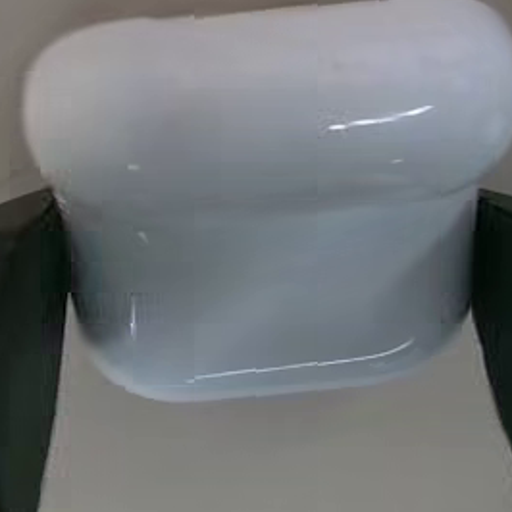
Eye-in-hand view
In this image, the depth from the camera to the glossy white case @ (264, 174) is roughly 7.8 centimeters.
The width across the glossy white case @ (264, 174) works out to 4.5 centimeters.
